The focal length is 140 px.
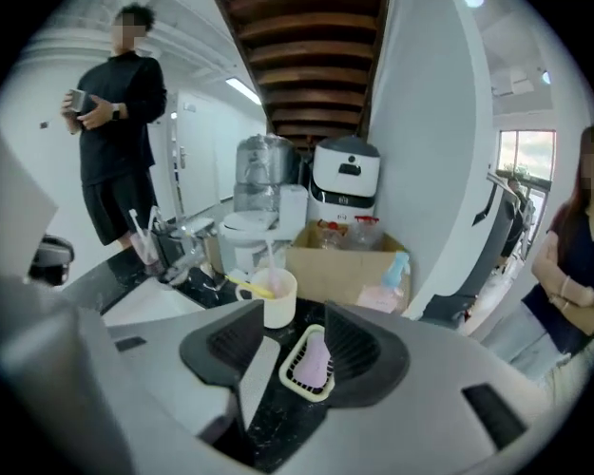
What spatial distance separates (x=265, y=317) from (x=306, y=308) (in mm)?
105

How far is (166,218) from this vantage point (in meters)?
1.758

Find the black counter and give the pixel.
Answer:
(279, 417)

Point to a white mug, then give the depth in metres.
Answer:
[276, 297], 0.246 metres

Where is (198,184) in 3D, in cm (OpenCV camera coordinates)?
(-178.1, -93.9, 219.7)

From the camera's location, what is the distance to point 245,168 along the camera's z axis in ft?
3.942

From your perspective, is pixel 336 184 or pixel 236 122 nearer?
pixel 336 184

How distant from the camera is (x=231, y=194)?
322.4 cm

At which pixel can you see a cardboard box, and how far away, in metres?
(345, 261), 0.572 metres

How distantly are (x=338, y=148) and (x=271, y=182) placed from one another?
634mm

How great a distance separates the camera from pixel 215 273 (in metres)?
0.313

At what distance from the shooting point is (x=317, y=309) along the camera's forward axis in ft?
1.026

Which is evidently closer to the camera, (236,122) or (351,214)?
(351,214)

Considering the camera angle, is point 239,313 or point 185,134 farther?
point 185,134

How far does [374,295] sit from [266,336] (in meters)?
0.218

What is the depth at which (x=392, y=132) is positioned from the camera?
88.0cm

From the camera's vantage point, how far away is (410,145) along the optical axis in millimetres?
633

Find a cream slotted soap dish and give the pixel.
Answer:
[289,373]

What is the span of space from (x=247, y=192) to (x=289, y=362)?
4.359 feet

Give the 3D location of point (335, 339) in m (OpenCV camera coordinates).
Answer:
(0.028, 0.075, 0.091)

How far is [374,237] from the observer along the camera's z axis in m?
0.884
